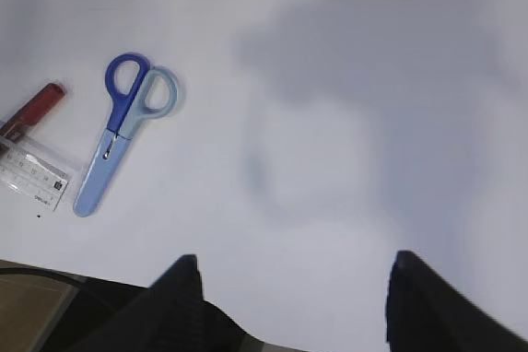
axial distance tip to the ruler @ (25, 173):
21 cm
the blue scissors @ (130, 111) z distance from camera:
31 cm
gripper lateral delta to the ruler @ (25, 173):
19 cm left
sideways alignment to the blue scissors @ (130, 111):
11 cm left
